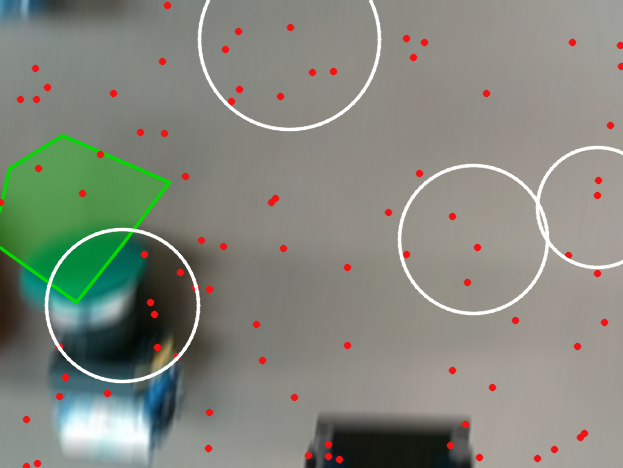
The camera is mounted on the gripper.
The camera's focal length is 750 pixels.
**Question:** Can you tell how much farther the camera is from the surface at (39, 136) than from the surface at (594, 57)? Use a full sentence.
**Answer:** The depth gap between the surface at (594, 57) and the farther surface at (39, 136) is 6.3 cm.

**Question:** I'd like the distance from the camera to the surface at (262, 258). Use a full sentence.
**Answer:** The camera sees the surface at (262, 258) at a depth of 26.7 cm.

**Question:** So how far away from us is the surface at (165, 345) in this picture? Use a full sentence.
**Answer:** From the lens, the surface at (165, 345) is about 28.2 cm away.

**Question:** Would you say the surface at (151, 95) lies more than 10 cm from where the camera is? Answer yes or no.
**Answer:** yes

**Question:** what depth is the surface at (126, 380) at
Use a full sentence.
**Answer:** Along the camera's viewing axis, the surface at (126, 380) is 27.0 cm out.

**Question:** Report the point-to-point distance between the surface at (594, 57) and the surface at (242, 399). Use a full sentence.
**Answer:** distance from the surface at (594, 57) to the surface at (242, 399) is roughly 18.2 cm

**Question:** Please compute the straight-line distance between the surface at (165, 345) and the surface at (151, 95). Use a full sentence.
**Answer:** The segment joining the surface at (165, 345) and the surface at (151, 95) has a length of 9.0 cm.

